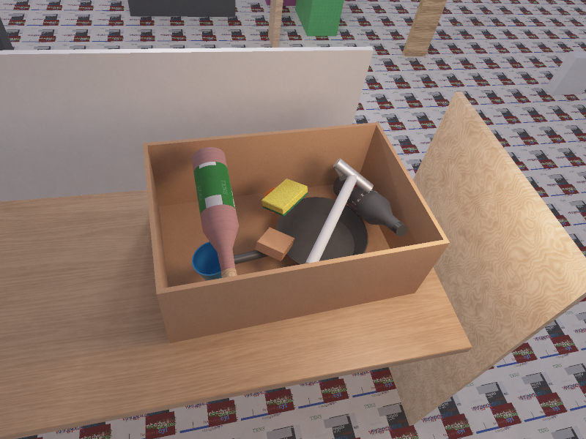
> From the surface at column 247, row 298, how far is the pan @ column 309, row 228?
35.5 centimeters
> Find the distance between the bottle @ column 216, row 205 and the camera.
88.7 centimeters
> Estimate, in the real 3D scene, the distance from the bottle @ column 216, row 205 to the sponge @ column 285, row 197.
20.6 centimeters
